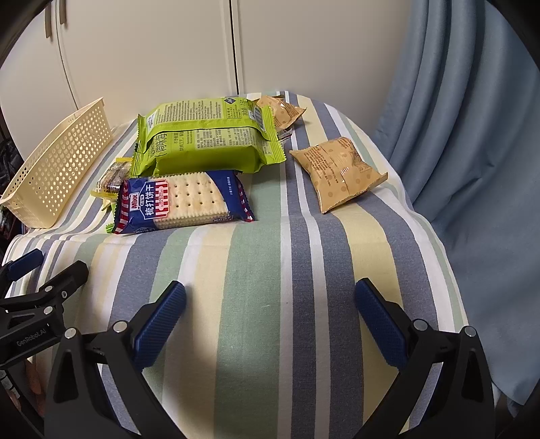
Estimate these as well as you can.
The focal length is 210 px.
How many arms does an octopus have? An octopus has eight arms.
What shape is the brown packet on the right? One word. Square
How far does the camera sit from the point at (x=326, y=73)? 36.0 cm
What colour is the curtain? The curtain is blue-grey.
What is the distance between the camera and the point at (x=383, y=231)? 13.4 cm
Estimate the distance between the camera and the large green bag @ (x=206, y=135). 15.6 cm
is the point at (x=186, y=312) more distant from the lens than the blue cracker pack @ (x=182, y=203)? nope
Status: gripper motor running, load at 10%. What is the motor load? The motor load is 10%.
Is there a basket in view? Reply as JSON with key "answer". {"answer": "yes"}
